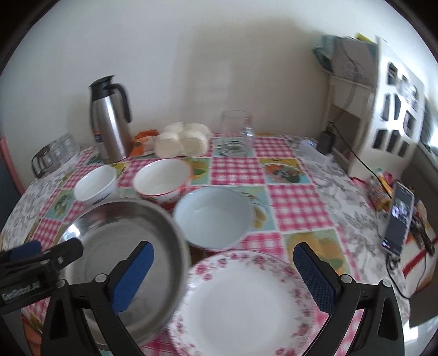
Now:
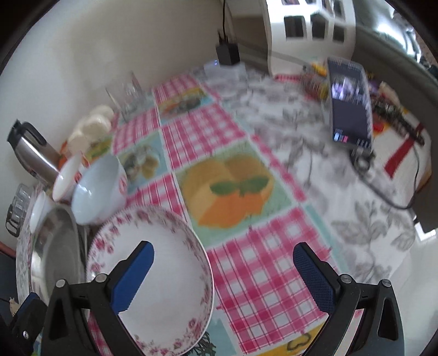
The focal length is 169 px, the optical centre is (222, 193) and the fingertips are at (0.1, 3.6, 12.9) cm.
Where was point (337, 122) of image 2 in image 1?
[388, 235]
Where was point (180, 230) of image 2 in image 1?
[291, 281]
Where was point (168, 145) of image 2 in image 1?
[274, 205]
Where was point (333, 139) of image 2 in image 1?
[381, 245]
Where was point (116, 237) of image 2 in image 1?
[220, 268]
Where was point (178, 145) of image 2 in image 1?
[284, 210]
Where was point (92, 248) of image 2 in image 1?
[192, 270]
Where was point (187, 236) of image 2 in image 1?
[297, 288]
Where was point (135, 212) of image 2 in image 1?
[255, 256]
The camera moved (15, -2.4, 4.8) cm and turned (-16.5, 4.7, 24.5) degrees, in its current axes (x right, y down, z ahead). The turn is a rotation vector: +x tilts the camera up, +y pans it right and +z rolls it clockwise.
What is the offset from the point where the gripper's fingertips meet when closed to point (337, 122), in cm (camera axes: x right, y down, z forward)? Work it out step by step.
In image 1: (388, 235)
Lens distortion: too large to triangulate
Depth by eye: about 18.2 cm
Right of the camera: about 16.5 cm
Down from the camera: about -10.0 cm
From the fingertips = (right, down, depth) - fingertips = (16.5, -10.0, 18.2) - (0.1, 3.6, 12.9) = (16.4, -13.6, 5.3) cm
Would the fingertips close on that exact spot? no
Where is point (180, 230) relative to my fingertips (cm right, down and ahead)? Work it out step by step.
In image 1: (291, 281)
Lens distortion: too large to triangulate
Depth by eye: about 17.0 cm
Right of the camera: about -4.4 cm
Down from the camera: about 3.9 cm
From the fingertips = (right, down, depth) - fingertips = (-4.4, 3.9, 17.0) - (0.1, 3.6, 12.9) = (-4.5, 0.3, 4.1) cm
Would the fingertips close on that exact spot? no
